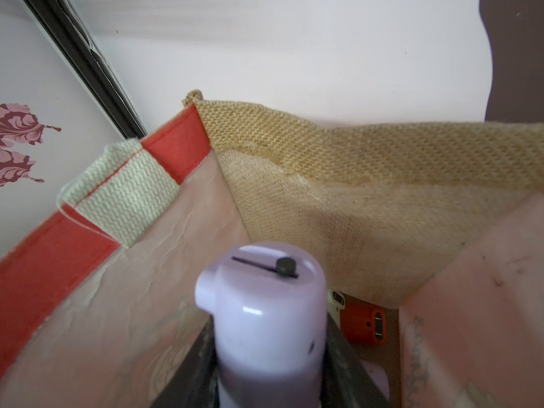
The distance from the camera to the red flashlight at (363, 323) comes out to 8.8 inches.
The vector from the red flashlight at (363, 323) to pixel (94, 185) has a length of 9.4 inches.
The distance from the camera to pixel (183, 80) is 13.4 inches.
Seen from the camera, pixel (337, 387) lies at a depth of 2.7 inches.
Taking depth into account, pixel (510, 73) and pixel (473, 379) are 8.0 inches apart.
